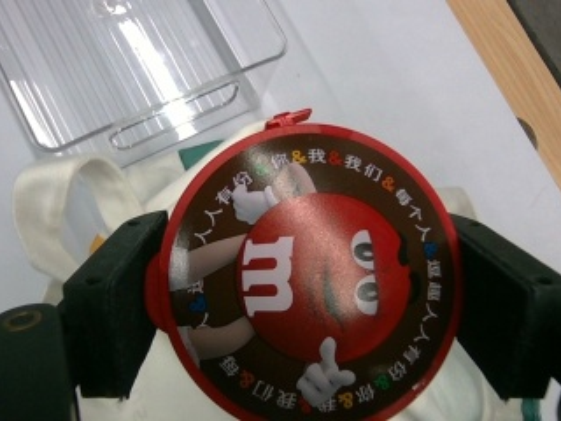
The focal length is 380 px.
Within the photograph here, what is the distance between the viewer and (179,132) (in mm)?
283

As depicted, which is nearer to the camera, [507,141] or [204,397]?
[204,397]

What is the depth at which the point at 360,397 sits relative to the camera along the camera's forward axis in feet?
0.252

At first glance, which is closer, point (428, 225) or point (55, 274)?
point (428, 225)

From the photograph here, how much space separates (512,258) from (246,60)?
0.276 m

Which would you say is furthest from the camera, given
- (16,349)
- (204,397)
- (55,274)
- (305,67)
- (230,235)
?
(305,67)

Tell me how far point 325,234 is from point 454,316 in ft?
0.107

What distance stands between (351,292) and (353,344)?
0.011 m

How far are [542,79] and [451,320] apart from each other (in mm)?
435

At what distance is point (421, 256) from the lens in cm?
8.0

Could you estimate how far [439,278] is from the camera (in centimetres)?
8.0

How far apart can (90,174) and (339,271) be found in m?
0.168

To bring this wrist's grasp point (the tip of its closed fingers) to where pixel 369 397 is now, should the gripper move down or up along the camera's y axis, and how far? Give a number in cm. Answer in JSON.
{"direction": "down", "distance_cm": 3.1}

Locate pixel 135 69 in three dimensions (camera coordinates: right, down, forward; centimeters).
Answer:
(-11.0, -10.7, 28.4)

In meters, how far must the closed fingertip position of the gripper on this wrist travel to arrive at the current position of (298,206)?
0.037

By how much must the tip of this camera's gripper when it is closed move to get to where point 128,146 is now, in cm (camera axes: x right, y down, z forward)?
(-11.5, -5.3, 16.0)

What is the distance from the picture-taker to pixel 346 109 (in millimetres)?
321

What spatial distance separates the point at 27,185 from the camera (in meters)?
0.171

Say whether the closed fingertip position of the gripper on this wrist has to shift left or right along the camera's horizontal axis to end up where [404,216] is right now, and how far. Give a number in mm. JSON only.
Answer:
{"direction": "right", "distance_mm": 21}

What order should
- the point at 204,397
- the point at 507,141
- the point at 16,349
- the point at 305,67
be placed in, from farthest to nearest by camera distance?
the point at 507,141 > the point at 305,67 > the point at 204,397 > the point at 16,349

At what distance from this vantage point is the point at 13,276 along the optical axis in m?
0.241

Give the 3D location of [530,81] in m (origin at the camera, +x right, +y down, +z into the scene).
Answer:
(0.259, -0.134, 0.402)

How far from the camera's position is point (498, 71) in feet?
1.294

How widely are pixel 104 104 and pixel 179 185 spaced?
0.355 feet

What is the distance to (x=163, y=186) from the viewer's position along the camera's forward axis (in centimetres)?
25.8

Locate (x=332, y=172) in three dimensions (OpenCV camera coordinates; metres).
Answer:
(0.010, -0.008, 0.077)
